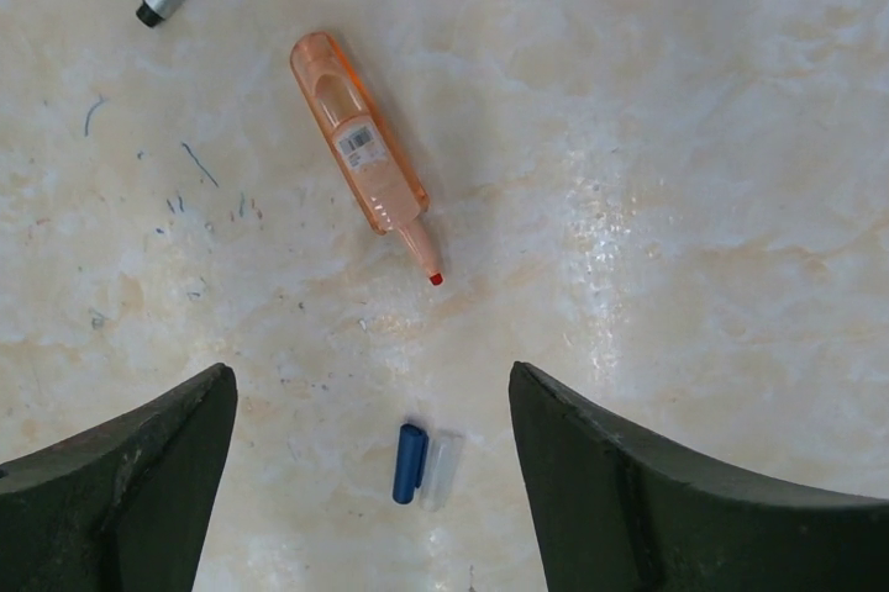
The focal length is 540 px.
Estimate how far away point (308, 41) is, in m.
0.209
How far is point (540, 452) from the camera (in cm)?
12.0
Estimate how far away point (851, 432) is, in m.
0.235
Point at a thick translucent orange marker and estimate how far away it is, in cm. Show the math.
Position in the image: (388, 190)
Edge pixels: (305, 37), (439, 283)
Size in the image = √((439 − 305)² + (283 − 37)²) = 280 px
True size ≈ 11.3 cm
Distance = focal length × true size ÷ size in the image = 540 × 11.3 ÷ 280 = 21.8 cm
